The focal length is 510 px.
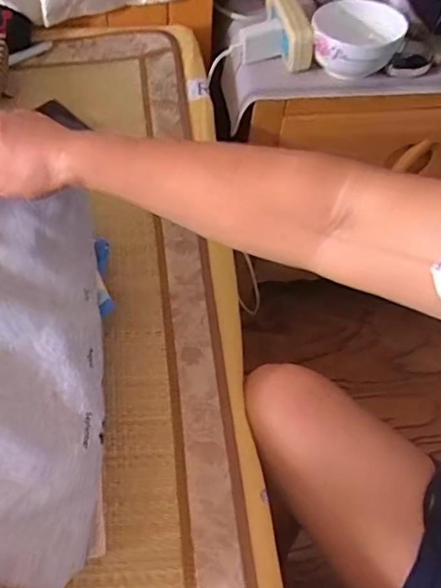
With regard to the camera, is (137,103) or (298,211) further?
(137,103)

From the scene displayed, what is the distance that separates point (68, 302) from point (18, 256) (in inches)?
2.64

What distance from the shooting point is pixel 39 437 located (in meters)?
0.39

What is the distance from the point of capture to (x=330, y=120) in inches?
30.90

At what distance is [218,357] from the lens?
0.54 m

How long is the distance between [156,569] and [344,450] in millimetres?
202

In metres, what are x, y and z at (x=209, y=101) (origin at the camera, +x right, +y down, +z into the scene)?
(-0.020, -0.271, 0.769)

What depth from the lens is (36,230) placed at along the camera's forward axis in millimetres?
497

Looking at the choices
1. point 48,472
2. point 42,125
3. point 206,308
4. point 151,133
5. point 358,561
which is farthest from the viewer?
point 151,133

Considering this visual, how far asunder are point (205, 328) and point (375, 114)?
446 mm

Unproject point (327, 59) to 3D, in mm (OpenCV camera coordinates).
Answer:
(142, -316, 759)

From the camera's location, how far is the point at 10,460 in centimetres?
37.5

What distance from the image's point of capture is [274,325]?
1.11 m

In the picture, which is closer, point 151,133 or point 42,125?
point 42,125

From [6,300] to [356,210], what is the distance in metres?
0.30

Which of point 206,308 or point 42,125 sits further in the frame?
point 206,308

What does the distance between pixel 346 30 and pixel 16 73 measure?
18.77 inches

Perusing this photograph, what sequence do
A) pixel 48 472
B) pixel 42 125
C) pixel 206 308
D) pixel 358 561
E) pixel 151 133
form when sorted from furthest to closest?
pixel 151 133 > pixel 206 308 > pixel 358 561 > pixel 42 125 > pixel 48 472

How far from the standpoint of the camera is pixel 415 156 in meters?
0.84

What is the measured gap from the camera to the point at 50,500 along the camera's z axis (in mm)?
370

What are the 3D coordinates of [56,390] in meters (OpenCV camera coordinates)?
(-0.143, 0.084, 0.422)

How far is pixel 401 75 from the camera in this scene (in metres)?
0.79

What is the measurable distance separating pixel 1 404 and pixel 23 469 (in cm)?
5.9
